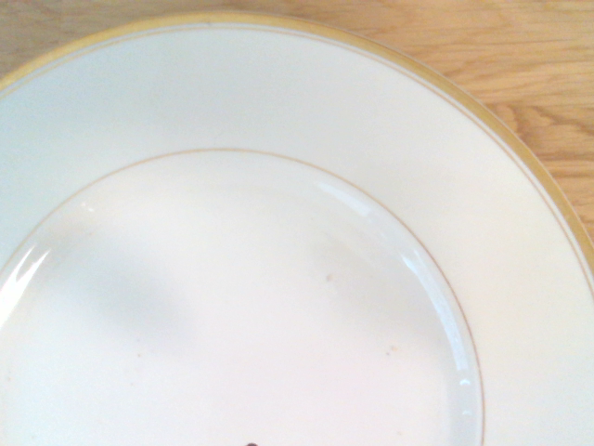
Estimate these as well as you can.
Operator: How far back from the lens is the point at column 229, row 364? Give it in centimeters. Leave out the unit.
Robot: 19.0
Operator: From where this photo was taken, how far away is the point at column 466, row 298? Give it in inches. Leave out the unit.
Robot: 7.3
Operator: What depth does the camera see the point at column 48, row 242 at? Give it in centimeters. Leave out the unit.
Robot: 19.4
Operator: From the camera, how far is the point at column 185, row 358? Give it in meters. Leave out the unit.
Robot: 0.190
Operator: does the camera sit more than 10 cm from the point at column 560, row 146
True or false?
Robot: true
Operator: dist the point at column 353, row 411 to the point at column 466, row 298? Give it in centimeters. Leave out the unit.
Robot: 5.3
